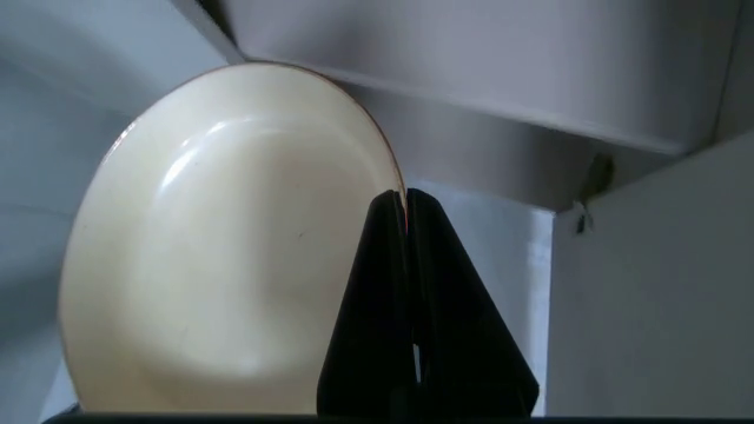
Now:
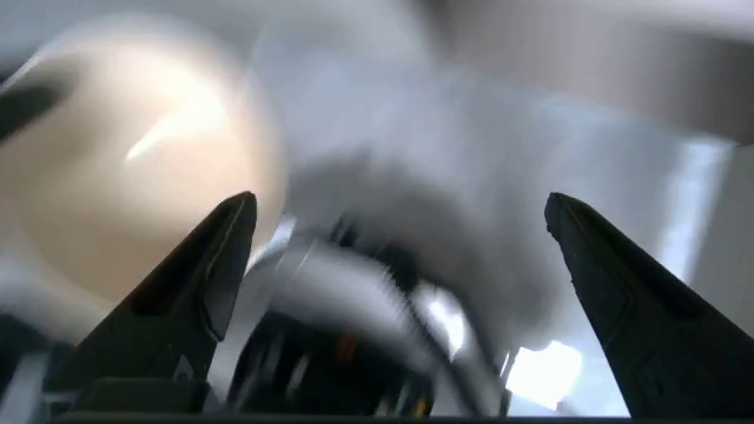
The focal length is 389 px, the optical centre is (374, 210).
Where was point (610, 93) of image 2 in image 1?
[459, 169]
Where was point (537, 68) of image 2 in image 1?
[398, 149]
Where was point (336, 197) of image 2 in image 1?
hidden
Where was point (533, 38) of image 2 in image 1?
[392, 124]
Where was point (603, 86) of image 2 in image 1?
[453, 163]
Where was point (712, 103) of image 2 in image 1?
[536, 175]
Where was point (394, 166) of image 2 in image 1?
hidden
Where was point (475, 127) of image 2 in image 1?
hidden
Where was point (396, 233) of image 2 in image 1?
hidden
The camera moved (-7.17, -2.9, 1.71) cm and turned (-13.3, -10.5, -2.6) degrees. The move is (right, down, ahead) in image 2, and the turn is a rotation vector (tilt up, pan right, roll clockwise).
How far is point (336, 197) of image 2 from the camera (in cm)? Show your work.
Match in image 1: hidden, so can't triangulate
Depth ≈ 77.9 cm
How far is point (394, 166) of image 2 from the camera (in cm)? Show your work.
Match in image 1: hidden, so can't triangulate
Depth ≈ 73.5 cm
